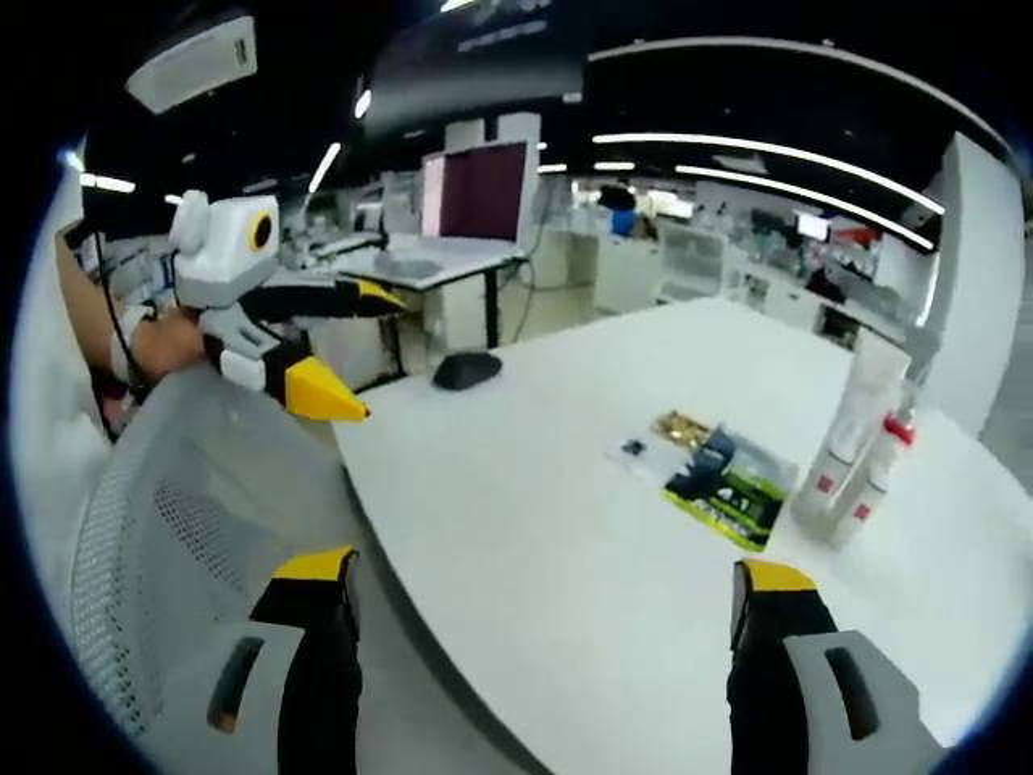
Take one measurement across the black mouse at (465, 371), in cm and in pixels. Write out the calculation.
Physical size: about 8.8 cm
Edges: (436, 371), (499, 371)
Size in the image = 499 - 436 = 63 px
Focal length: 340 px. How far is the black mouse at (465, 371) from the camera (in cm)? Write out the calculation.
Distance = focal length * physical size / size in the image = 340 * 8.8 / 63 = 47.5 cm
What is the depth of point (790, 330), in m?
0.806
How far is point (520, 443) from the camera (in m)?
0.362
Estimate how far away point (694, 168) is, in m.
4.089
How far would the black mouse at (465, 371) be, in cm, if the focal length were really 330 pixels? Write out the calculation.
Distance = focal length * physical size / size in the image = 330 * 8.8 / 63 = 46.1 cm
